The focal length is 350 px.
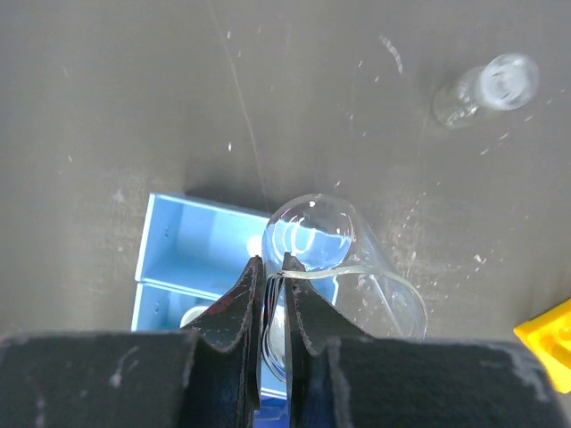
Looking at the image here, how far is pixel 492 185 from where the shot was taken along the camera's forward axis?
340mm

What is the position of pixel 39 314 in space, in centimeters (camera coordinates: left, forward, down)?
(27.3, 38.4, 10.8)

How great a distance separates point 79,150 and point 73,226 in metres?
0.080

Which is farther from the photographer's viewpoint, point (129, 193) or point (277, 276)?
point (129, 193)

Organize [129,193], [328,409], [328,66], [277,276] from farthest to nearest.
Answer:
[129,193] > [328,66] > [277,276] > [328,409]

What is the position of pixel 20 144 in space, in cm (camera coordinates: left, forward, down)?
(27.7, 36.0, -7.6)

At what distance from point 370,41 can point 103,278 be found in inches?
14.35

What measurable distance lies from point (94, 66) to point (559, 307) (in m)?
0.527

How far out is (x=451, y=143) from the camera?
0.337 metres

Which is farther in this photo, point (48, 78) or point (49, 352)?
point (48, 78)

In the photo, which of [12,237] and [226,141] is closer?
[226,141]

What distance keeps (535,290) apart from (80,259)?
476 mm

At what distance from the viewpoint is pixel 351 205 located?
0.350m

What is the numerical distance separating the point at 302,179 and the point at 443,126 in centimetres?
14.6

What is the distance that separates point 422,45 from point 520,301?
274mm

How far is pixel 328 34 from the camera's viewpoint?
330 millimetres

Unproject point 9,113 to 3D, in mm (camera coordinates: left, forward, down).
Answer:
(285, 356, -107)

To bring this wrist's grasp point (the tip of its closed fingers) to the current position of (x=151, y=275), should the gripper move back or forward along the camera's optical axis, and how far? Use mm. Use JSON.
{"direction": "forward", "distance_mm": 149}

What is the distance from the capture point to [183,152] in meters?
0.352

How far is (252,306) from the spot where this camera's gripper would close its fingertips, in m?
0.057

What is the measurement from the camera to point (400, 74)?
13.05 inches

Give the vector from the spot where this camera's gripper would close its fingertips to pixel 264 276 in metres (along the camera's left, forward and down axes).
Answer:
(0.003, -0.032, 0.000)

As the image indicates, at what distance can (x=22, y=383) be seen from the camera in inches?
1.21

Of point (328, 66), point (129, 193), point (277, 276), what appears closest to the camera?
point (277, 276)

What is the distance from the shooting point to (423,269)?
354 mm

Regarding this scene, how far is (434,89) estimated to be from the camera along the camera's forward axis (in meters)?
0.332

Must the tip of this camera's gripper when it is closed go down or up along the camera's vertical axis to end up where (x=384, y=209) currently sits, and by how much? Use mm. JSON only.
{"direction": "up", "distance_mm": 28}
